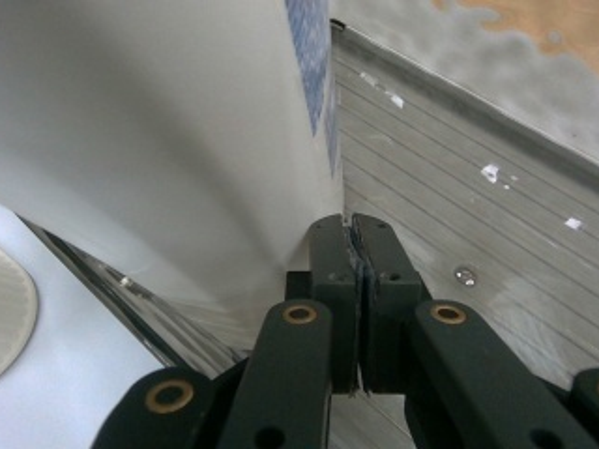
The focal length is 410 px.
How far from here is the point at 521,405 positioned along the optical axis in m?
0.050

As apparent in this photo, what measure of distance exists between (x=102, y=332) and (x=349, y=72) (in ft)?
0.513

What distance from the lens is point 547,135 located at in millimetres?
167

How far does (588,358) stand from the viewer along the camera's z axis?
13.6cm

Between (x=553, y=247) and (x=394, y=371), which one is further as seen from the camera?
(x=553, y=247)

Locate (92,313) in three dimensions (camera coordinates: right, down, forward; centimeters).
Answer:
(-8.2, 3.6, 16.4)

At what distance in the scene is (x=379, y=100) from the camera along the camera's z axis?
0.186 m

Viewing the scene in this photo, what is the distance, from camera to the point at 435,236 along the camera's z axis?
0.159 meters

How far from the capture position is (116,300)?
0.548ft

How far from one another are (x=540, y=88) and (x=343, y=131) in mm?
80

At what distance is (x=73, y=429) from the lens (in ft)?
0.488

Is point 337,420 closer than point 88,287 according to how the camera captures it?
Yes

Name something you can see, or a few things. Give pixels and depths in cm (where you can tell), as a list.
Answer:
- blue pump (131, 141)
- basket floor (495, 216): 15.9 cm

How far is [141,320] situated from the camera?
163 millimetres

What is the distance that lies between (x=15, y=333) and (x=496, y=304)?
0.180 metres

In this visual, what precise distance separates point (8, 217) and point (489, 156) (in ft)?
0.702

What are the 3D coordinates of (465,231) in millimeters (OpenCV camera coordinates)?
(65, 3, 158)

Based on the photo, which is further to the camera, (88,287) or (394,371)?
(88,287)
